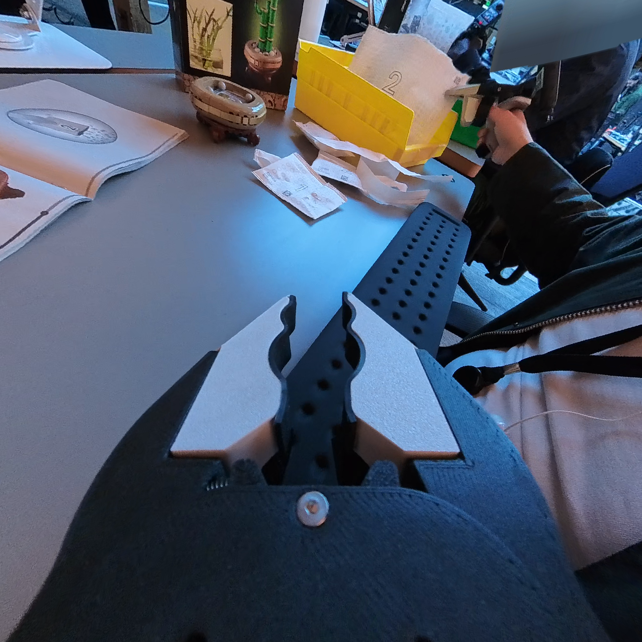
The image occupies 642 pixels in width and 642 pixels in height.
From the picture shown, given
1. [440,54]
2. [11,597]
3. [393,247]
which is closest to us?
[11,597]

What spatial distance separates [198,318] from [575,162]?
136.3cm

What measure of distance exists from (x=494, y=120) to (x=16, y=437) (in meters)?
0.762

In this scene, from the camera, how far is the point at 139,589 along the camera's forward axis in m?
0.041

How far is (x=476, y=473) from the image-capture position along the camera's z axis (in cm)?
5.9

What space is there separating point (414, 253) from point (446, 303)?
0.258 feet

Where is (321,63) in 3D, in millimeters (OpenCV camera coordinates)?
(2, -472, 494)

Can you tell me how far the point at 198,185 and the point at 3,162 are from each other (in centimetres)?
16.0

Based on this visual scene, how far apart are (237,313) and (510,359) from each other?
27.1cm

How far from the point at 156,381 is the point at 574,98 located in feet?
3.599

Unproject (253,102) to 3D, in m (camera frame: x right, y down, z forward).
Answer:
(-0.094, -0.307, 0.379)

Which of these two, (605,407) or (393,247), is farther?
(393,247)

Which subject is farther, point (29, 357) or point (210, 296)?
point (210, 296)

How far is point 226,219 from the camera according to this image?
295 mm

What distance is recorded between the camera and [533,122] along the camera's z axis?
1.707ft

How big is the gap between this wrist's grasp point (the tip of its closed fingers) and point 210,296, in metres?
0.121

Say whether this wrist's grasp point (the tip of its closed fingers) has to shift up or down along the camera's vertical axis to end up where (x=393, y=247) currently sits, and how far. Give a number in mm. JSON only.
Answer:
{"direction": "up", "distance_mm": 76}

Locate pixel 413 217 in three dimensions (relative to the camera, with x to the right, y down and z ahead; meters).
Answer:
(0.137, -0.153, 0.398)

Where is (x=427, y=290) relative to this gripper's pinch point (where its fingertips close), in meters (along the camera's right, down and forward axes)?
(0.119, -0.019, 0.145)

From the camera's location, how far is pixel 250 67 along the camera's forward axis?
1.528ft

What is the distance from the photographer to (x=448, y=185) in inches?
23.35

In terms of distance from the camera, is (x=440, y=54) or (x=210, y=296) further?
(x=440, y=54)

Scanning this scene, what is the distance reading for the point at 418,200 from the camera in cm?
44.7

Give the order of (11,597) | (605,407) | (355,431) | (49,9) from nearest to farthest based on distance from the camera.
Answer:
(355,431)
(11,597)
(605,407)
(49,9)

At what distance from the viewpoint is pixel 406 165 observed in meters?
0.536

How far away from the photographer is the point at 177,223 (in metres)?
0.269

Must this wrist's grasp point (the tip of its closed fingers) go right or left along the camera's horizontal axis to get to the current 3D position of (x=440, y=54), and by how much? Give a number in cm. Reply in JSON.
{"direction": "right", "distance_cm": 23.5}
